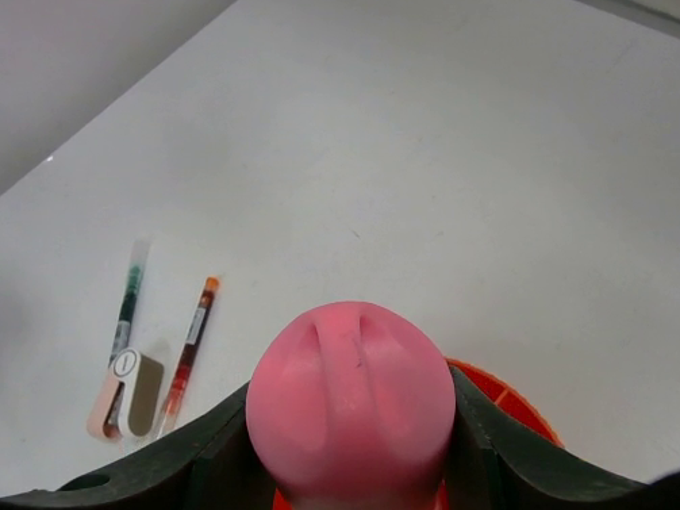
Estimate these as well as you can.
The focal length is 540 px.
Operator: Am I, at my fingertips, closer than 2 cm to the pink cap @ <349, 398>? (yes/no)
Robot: no
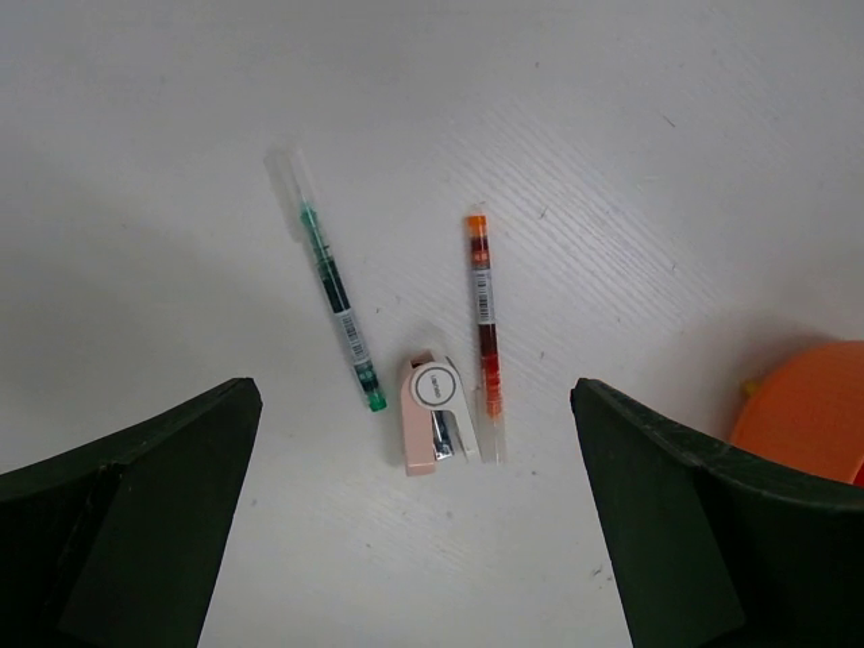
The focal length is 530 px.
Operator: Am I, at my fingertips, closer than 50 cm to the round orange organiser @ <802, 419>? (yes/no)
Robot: yes
